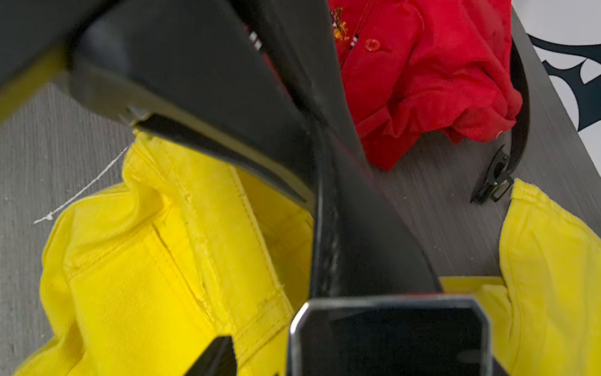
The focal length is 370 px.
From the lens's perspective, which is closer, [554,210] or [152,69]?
[152,69]

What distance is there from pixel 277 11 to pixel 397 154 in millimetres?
301

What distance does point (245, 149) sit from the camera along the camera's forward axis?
0.269ft

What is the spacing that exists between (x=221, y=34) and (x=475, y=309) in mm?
65

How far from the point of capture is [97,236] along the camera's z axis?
0.894 ft

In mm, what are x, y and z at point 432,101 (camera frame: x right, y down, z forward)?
(122, -74, 317)

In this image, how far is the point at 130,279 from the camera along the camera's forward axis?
0.27m

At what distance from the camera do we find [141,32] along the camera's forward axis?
61 mm

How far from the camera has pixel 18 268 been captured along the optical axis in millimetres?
292

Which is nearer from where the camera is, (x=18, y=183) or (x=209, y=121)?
(x=209, y=121)

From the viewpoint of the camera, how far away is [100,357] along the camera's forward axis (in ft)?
0.84

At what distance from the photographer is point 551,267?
1.247 feet

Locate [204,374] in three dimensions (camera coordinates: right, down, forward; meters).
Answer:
(-0.019, 0.035, 0.085)

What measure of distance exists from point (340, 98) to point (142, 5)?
4.8 centimetres

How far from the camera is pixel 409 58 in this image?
0.31m

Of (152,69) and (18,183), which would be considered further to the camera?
(18,183)

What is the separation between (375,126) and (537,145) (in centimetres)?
28.9
